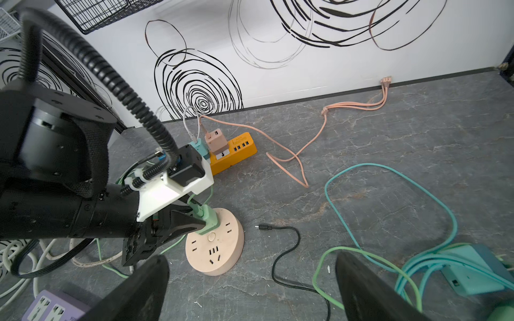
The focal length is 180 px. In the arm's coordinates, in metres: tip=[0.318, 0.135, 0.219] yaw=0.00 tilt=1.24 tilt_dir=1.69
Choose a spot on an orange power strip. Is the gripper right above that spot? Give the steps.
Orange power strip: pixel (241, 146)
Where the gripper would land: (300, 306)
Error right in the picture ~ -0.077 m
Error up in the picture ~ 0.280 m
Picture right, in the arm's axes = (cos(yaw), sin(yaw)) = (cos(0.00), sin(0.00)) = (1.000, 0.000)
Picture up, in the arm's axes = (-sin(yaw), cos(yaw)) = (0.000, 1.000)
Move = error right * picture right + error up * picture up = -0.077 * (1.000, 0.000) + 0.280 * (0.000, 1.000) = (-0.077, 0.280) m
Target = tip + move = (0.318, 0.135) + (-0.077, 0.280) = (0.241, 0.415) m
Length of the move = sqrt((-0.077)**2 + 0.280**2) = 0.290 m
Lined up (within 0.02 m)? 0.290 >= 0.02, so no
